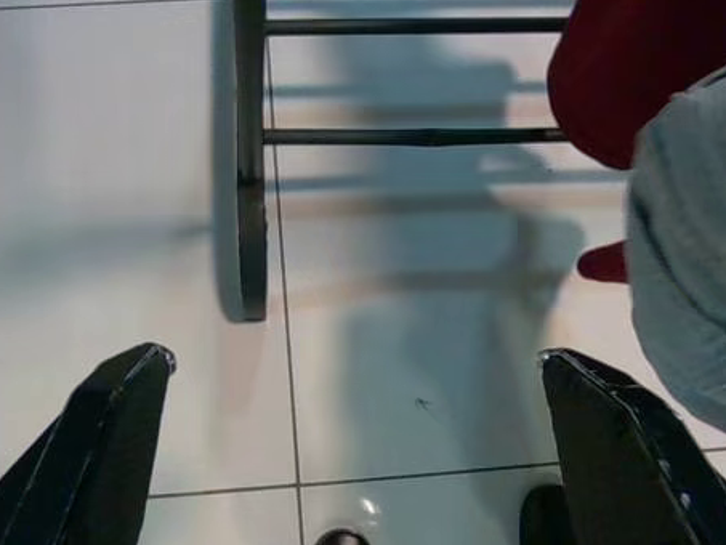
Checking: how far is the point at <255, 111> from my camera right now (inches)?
22.6
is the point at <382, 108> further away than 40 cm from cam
yes
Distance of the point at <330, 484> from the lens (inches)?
25.3
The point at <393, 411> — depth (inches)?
26.3
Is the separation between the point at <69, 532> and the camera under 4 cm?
no
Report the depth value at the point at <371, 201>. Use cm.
73.1
